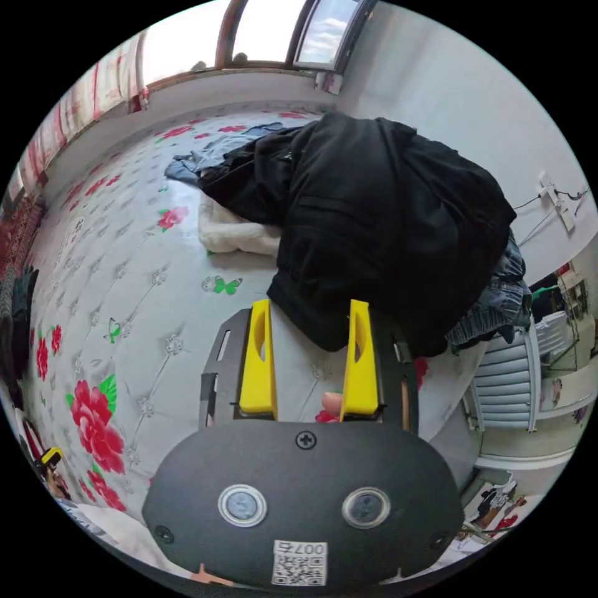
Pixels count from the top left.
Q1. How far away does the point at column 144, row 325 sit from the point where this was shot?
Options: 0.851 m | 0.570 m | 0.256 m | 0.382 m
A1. 0.256 m

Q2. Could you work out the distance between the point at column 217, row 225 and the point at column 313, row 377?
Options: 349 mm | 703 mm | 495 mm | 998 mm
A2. 349 mm

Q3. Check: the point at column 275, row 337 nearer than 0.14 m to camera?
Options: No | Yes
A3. No

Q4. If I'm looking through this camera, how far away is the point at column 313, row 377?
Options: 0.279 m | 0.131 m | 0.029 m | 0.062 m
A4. 0.279 m

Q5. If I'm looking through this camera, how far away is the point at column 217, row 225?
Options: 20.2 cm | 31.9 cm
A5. 31.9 cm

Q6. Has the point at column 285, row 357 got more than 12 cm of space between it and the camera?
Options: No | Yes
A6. Yes

